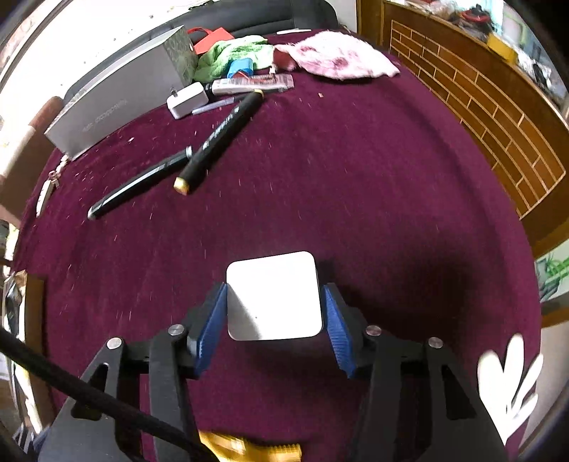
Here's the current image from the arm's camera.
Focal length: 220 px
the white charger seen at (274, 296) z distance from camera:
0.109 m
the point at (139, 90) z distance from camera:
0.223 m
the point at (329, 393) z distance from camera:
0.103 m
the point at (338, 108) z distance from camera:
0.195 m
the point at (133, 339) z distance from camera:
0.134 m
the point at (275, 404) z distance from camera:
0.105 m
